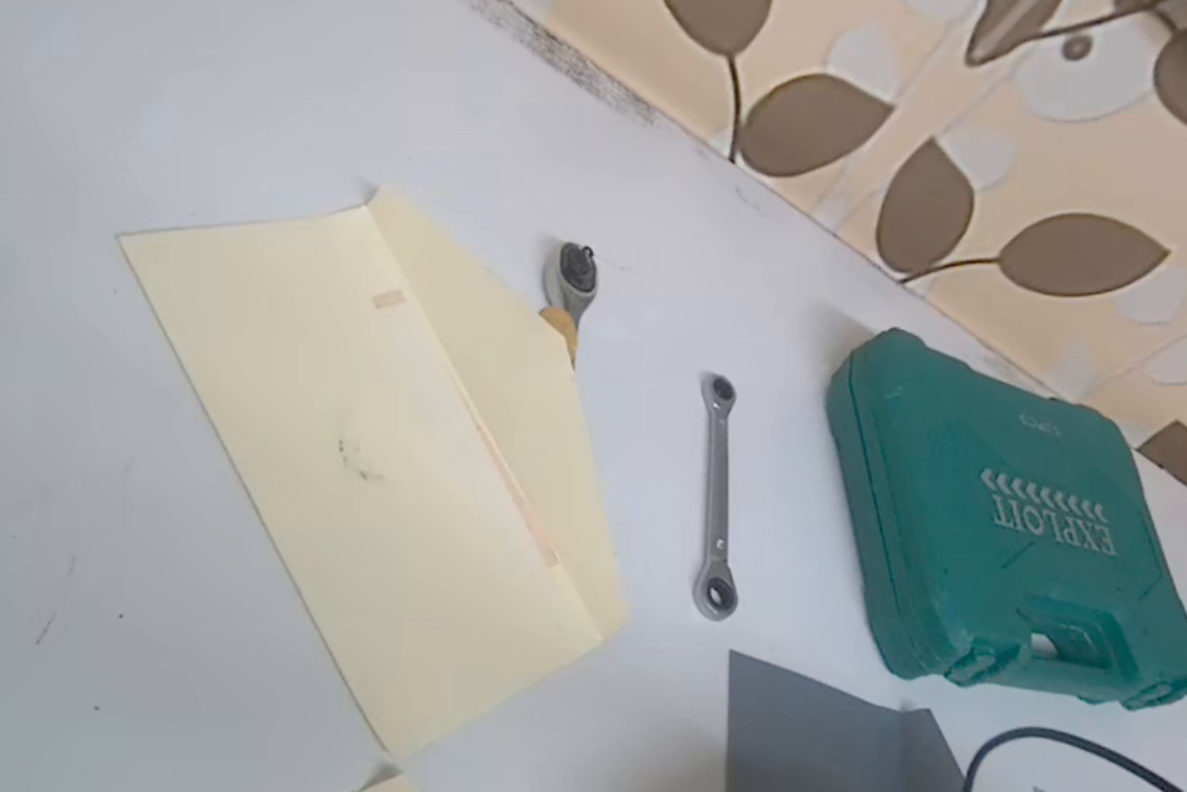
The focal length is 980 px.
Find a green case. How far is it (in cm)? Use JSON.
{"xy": [1008, 548], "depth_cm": 55.3}
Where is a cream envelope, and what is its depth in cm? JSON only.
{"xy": [390, 401], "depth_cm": 42.6}
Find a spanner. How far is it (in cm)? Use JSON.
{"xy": [714, 592], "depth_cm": 48.5}
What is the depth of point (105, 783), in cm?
30.9
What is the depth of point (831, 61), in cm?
63.0
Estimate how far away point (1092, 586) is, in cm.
58.5
